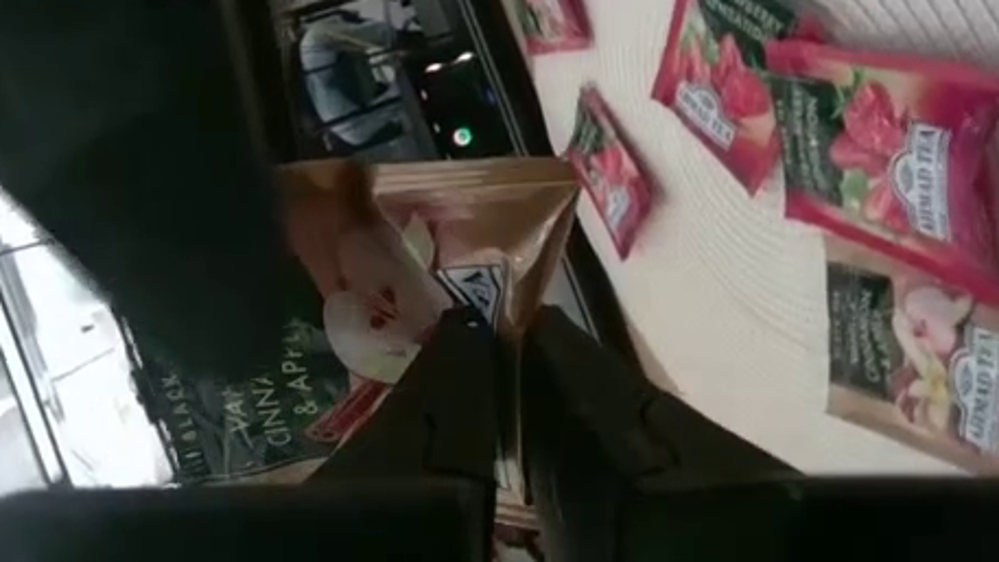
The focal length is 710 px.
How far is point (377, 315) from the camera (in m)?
0.102
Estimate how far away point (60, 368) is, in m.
3.436
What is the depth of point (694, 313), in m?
0.342
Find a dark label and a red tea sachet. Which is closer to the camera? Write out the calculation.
Dark label: pixel (866, 355), depth ≈ 23.6 cm
Red tea sachet: pixel (886, 116), depth ≈ 19.3 cm
Compare the depths: 19.3 < 23.6
Answer: red tea sachet
